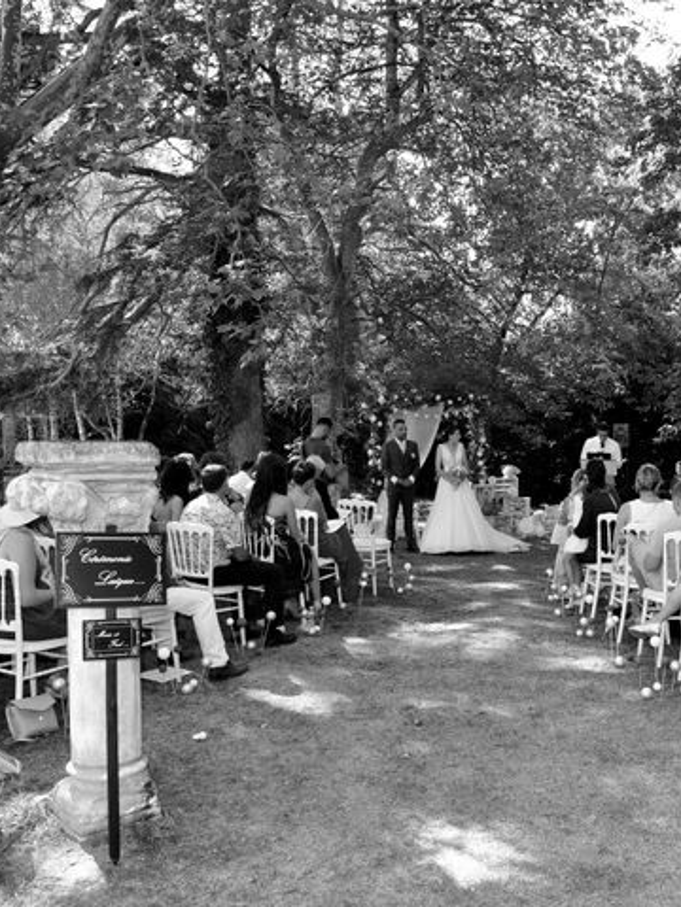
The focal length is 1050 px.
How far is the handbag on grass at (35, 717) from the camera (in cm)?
474.2
